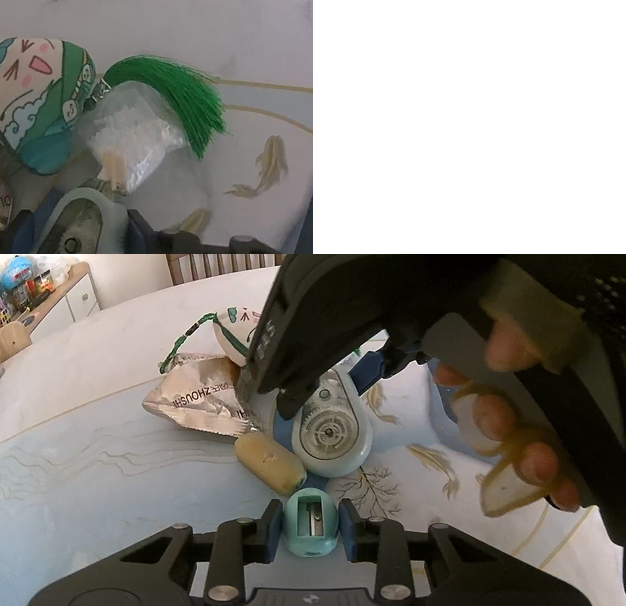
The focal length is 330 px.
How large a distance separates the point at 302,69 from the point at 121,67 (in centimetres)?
14.3

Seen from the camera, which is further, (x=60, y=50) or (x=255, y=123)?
(x=255, y=123)

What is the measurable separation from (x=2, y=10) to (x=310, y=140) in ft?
0.89

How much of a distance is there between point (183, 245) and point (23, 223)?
0.201 ft

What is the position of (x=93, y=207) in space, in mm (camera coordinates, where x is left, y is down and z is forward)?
(26, 34, 133)

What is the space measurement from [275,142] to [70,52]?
136 mm

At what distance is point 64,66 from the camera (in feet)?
0.53

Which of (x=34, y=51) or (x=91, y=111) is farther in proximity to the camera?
(x=91, y=111)

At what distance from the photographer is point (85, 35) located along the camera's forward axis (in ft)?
0.80

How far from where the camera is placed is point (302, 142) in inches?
8.00

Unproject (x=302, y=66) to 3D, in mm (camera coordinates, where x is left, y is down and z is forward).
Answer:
(-115, -47, 236)

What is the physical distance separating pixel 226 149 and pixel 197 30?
0.10m

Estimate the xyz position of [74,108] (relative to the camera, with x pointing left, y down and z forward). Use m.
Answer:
(0.041, -0.009, 0.161)

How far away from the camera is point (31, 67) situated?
0.15 meters

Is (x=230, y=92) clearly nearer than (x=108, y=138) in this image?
No

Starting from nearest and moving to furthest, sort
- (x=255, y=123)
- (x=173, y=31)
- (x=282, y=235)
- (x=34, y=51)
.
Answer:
(x=34, y=51) < (x=282, y=235) < (x=255, y=123) < (x=173, y=31)

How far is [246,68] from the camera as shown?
0.759 feet

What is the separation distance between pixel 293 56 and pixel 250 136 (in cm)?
8.7

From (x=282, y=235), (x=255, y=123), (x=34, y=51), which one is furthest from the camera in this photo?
(x=255, y=123)

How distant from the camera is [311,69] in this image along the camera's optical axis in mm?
235

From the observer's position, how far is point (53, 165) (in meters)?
0.15

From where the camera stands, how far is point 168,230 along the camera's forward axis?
17.2 centimetres

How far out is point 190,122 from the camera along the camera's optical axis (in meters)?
0.18
